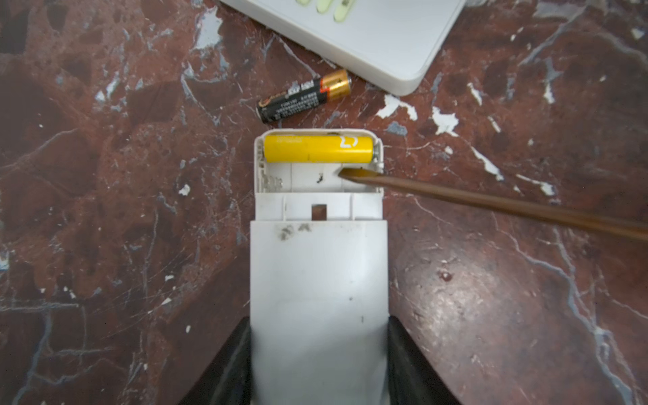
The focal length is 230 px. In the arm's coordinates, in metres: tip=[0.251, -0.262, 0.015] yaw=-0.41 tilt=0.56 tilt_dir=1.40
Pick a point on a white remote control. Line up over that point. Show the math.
White remote control: pixel (318, 273)
Where the gripper would land: (320, 333)
Error right in the picture: about 0.001 m
Error up in the picture: about 0.025 m
Picture right, in the arm's axes = (cos(yaw), sin(yaw)) = (cos(-0.41), sin(-0.41)) = (0.917, -0.399)
Picture up, in the arm's axes = (-sin(yaw), cos(yaw)) = (0.399, 0.917)
Move = error right * picture right + error up * picture up = 0.001 * (0.917, -0.399) + 0.025 * (0.399, 0.917) = (0.011, 0.023) m
Goal = tip + move = (0.251, -0.262) + (0.011, 0.023) = (0.262, -0.239) m
Distance to move = sqrt(0.011^2 + 0.023^2) = 0.025 m
Already lined up (within 0.02 m)? 0.025 >= 0.02, so no
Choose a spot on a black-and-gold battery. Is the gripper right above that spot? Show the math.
Black-and-gold battery: pixel (303, 95)
Where the gripper would land: (320, 333)
Error right in the picture: about -0.006 m
Error up in the picture: about 0.093 m
Picture right, in the arm's axes = (cos(yaw), sin(yaw)) = (cos(-0.41), sin(-0.41)) = (0.917, -0.399)
Picture up, in the arm's axes = (-sin(yaw), cos(yaw)) = (0.399, 0.917)
Move = error right * picture right + error up * picture up = -0.006 * (0.917, -0.399) + 0.093 * (0.399, 0.917) = (0.032, 0.088) m
Goal = tip + move = (0.251, -0.262) + (0.032, 0.088) = (0.283, -0.174) m
Distance to move = sqrt(0.032^2 + 0.088^2) = 0.094 m
Lined up (within 0.02 m)? 0.094 >= 0.02, so no
